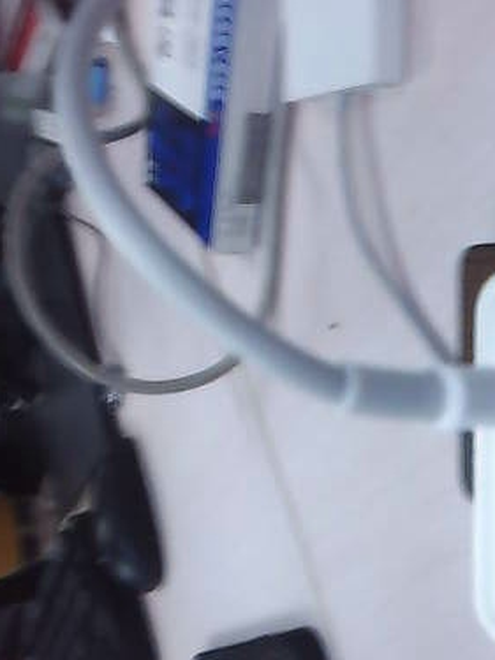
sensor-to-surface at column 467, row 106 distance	0.250 metres
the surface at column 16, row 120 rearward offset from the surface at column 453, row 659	0.356 metres
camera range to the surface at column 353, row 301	0.316 metres
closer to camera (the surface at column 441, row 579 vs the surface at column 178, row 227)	The surface at column 441, row 579
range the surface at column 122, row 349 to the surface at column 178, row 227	0.154 metres
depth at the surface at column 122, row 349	0.599 metres
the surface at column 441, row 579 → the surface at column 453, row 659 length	0.029 metres
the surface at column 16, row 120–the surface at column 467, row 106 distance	0.463 metres
